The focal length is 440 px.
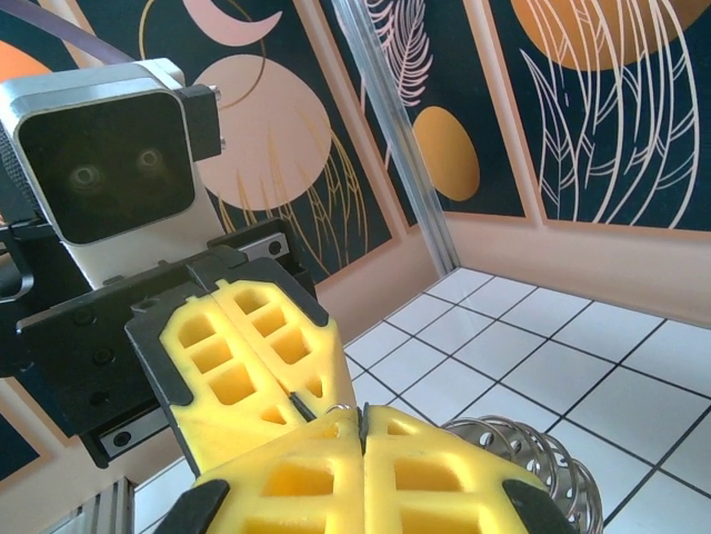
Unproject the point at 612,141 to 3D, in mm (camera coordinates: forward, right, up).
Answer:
(515, 305, 153)

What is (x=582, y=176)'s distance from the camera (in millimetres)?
574

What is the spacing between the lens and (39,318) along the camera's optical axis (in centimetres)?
13.0

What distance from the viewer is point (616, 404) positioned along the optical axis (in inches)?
18.44

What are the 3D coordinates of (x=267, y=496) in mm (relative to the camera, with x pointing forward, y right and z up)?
(61, -12, -32)

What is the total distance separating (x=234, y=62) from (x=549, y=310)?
0.63 m

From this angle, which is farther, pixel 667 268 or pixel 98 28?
pixel 98 28

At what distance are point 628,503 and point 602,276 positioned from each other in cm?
33.8

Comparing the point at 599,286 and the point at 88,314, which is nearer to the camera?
the point at 88,314

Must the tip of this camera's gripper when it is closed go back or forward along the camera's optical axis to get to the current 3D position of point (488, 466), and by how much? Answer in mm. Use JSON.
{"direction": "back", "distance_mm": 27}

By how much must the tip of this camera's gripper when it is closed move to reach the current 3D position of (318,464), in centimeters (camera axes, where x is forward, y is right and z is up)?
(-2.3, -0.8, 0.4)

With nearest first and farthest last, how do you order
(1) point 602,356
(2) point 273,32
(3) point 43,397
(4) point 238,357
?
(4) point 238,357
(1) point 602,356
(3) point 43,397
(2) point 273,32

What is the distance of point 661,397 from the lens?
17.82 inches

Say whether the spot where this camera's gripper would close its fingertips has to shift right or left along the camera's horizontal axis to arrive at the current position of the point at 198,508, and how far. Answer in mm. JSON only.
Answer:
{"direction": "left", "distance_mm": 23}

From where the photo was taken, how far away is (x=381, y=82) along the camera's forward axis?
80.0cm

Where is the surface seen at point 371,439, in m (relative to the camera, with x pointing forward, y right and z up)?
(0.075, 0.003, -0.029)

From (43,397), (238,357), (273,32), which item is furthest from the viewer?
(273,32)

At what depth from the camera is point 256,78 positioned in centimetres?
72.5

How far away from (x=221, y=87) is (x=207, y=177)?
0.15m

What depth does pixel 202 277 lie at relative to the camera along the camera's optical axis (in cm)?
14.4

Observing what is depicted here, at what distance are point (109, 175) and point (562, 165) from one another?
59.6 centimetres

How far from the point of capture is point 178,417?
10.7 centimetres

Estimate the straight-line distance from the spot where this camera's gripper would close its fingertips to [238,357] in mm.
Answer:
45

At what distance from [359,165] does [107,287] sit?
0.73 m

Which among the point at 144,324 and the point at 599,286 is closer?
the point at 144,324

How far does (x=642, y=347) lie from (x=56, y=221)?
594 millimetres

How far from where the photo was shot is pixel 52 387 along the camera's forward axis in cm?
13.6
